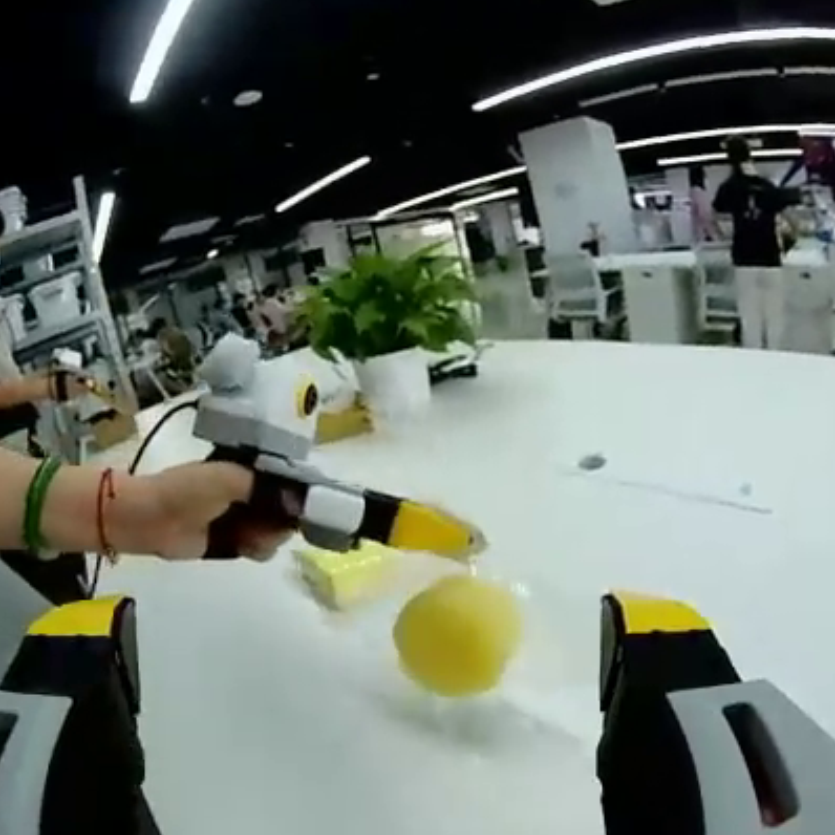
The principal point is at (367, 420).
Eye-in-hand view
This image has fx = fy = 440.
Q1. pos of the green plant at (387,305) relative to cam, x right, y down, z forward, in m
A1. [0.035, -0.188, 0.794]

